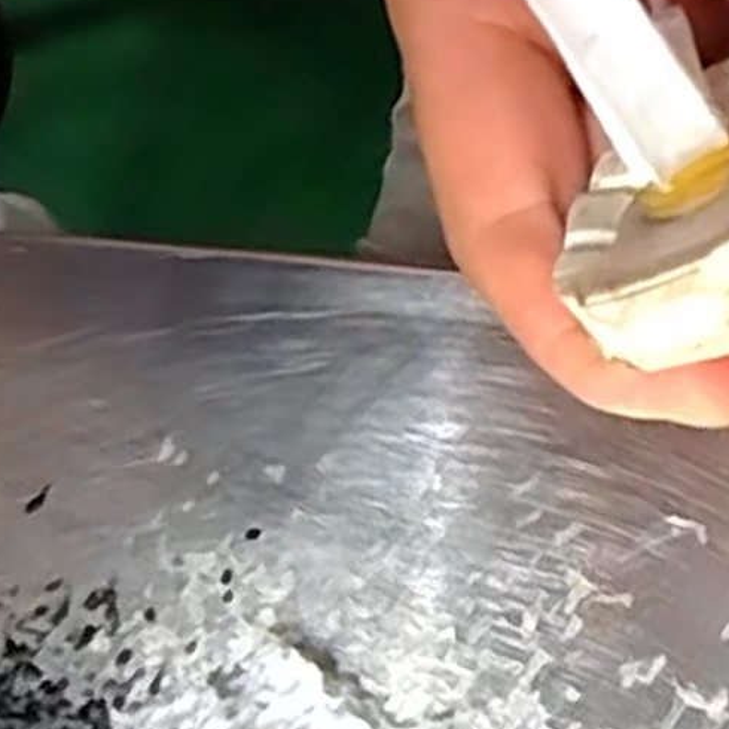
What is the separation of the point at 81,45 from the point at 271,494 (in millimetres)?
1044

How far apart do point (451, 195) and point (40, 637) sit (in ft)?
0.44

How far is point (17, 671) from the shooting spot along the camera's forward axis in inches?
9.32

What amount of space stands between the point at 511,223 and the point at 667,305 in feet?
0.11

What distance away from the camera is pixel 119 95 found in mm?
1217

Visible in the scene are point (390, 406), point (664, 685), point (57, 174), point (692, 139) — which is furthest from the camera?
point (57, 174)

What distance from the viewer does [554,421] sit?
234 mm

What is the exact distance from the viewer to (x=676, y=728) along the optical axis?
0.705ft

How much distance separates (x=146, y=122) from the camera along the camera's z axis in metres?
1.24

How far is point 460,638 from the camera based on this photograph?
8.88 inches

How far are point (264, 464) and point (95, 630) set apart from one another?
4.2 centimetres

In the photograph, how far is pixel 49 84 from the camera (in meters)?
1.17

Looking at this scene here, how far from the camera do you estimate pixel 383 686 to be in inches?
8.86

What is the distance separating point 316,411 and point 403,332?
0.077 ft

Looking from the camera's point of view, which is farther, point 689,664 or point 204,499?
point 204,499

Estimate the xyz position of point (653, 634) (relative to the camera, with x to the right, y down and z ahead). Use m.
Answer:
(0.053, 0.048, 0.220)

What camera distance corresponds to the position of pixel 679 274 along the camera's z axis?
0.11m

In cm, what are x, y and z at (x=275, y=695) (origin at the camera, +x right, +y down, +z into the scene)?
(-1.5, 5.7, 22.3)

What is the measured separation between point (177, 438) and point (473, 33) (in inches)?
5.02

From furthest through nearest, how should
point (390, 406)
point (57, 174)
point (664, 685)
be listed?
point (57, 174) → point (390, 406) → point (664, 685)

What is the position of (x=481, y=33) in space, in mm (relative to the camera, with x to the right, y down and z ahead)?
(15, -42, 146)

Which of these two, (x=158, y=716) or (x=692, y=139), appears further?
(x=158, y=716)

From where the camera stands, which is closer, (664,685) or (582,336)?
(582,336)
